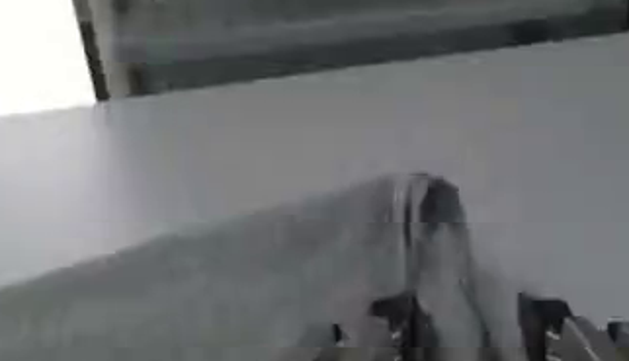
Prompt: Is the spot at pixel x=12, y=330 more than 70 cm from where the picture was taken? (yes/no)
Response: no

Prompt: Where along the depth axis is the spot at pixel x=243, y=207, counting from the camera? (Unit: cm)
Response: Roughly 39.3 cm from the viewpoint.

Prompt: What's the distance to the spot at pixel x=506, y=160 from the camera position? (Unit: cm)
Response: Maybe 41.1 cm.

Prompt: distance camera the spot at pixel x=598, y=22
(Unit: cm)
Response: Approximately 125.7 cm.

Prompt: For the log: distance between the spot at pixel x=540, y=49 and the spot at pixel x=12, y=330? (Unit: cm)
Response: ~54.8 cm

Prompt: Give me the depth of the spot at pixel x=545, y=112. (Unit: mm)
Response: 482 mm, roughly.

